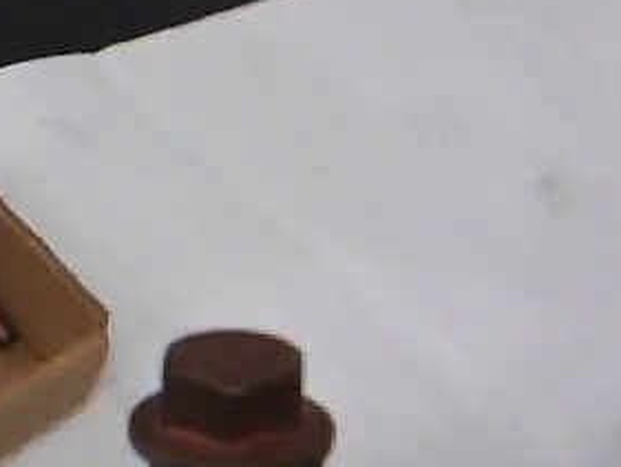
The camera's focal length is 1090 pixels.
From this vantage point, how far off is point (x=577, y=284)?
51.5 centimeters
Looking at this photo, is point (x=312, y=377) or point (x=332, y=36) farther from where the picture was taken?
point (x=332, y=36)
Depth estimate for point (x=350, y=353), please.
44.0 centimeters
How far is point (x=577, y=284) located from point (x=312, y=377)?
15.4 centimeters
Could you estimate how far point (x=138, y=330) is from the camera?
41.4 centimeters
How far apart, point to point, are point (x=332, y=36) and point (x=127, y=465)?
30.7 centimeters
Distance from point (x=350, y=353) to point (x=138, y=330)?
8.7 centimeters
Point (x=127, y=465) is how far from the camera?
36.9 centimeters
